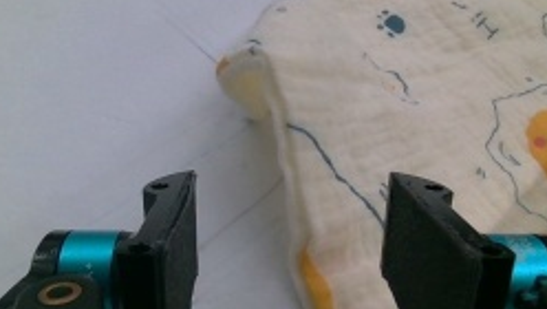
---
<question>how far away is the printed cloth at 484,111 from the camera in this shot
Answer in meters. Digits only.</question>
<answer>0.201</answer>
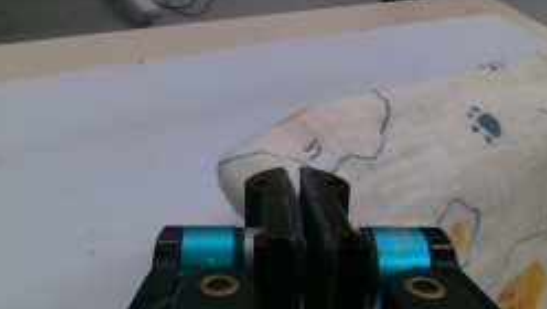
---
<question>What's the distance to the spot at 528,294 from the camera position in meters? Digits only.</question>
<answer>0.213</answer>
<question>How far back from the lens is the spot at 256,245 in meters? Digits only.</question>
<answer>0.079</answer>
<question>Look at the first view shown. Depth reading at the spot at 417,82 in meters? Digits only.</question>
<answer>0.203</answer>
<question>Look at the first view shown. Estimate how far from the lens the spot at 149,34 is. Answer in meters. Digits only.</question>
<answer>0.190</answer>
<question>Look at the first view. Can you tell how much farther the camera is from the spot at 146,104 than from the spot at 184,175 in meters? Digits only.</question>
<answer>0.062</answer>
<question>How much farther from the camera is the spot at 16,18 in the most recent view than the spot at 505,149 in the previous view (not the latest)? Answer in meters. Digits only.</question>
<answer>1.339</answer>
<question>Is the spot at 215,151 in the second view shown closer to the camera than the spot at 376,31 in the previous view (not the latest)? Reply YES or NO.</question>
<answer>NO</answer>
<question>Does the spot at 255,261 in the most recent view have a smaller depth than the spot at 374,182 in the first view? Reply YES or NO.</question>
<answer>YES</answer>
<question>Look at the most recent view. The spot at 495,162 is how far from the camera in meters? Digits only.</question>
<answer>0.191</answer>
